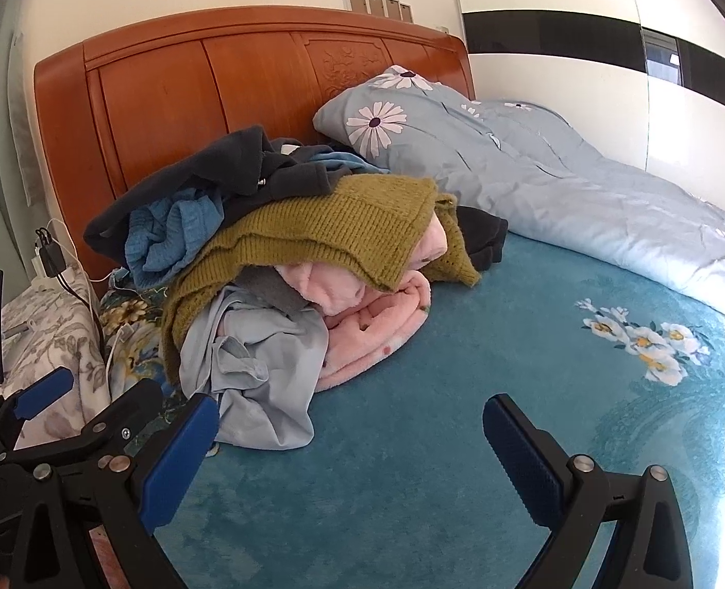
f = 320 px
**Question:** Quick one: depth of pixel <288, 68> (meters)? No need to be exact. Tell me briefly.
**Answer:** Along the camera's viewing axis, pixel <288, 68> is 0.66 meters out.

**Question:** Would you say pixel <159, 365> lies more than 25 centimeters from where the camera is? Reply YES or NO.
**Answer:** YES

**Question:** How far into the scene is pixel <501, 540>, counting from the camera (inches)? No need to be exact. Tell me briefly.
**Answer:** Looking through the camera, pixel <501, 540> is about 6 inches away.

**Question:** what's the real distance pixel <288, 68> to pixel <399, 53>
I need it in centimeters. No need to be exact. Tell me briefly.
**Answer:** The distance from pixel <288, 68> to pixel <399, 53> is 50 centimeters.

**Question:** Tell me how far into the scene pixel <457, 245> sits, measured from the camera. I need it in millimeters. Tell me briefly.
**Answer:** The range from the camera to pixel <457, 245> is 388 millimeters.

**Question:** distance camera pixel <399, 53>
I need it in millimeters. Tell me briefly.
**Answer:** The depth of pixel <399, 53> is 908 millimeters.

